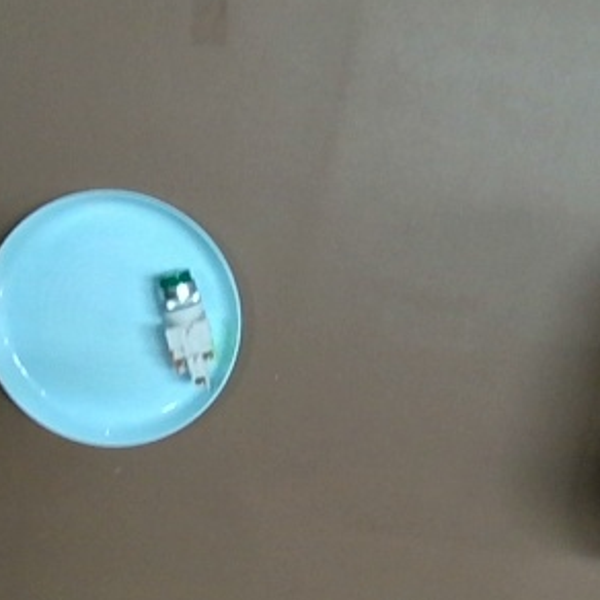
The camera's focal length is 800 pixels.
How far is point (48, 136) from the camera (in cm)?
55.1
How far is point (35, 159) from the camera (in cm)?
55.5
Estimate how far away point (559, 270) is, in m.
0.561
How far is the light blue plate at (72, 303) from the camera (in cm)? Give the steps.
Real span: about 18.4 cm
Edges: (111, 190), (111, 444)
Apparent span = 444 - 190 = 254 px
Distance = focal length * real span / apparent span = 800 * 18.4 / 254 = 58.0 cm
